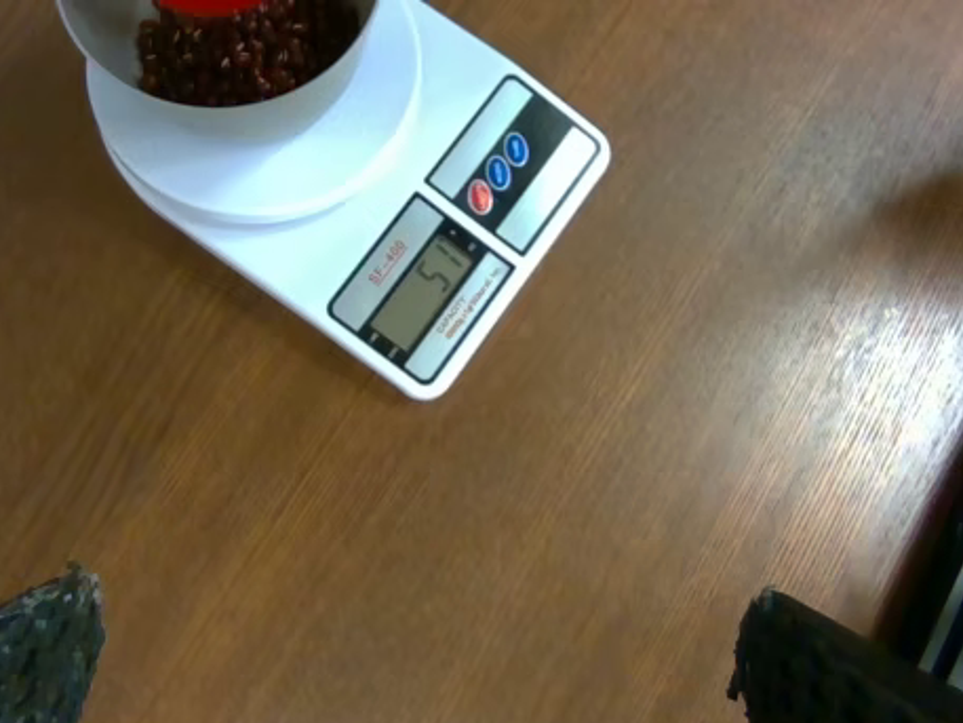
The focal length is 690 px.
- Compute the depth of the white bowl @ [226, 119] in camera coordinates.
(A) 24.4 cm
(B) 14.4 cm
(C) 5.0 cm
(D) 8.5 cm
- (A) 24.4 cm
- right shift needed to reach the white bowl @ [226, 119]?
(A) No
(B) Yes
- (A) No
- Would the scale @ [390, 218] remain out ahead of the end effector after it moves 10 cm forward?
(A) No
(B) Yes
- (B) Yes
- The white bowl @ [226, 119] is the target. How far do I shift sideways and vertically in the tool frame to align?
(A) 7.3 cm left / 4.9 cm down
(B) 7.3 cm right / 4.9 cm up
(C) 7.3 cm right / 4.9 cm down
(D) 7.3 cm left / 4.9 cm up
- (D) 7.3 cm left / 4.9 cm up
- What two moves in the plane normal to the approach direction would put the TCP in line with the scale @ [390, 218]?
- 1.7 cm left / 0.4 cm up
